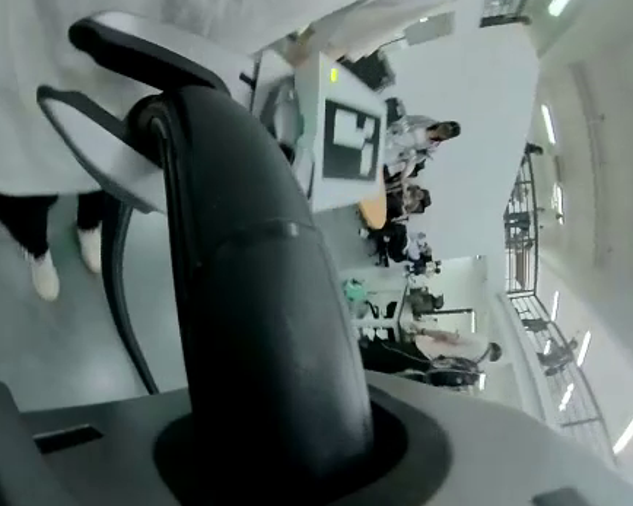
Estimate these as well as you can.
Q: I'd like the distance from the camera to pixel (102, 295). Use millimetres. A rough figure will do.
A: 713
Q: Depth reading at pixel (130, 394) (millimetres)? A rough figure will do.
A: 720
Q: I'd like the distance from the camera to pixel (96, 257). Use millimetres. A rough figure will do.
A: 671
Q: How far does the camera sit from pixel (410, 183) (millimetres)? A rough figure will do.
A: 3520
Q: Distance of pixel (96, 257) relative to pixel (410, 183) (millimetres)? A rough figure will do.
A: 3972
Q: distance from pixel (130, 394) to pixel (102, 295) (millimetres)? A rough figure will do.
A: 487
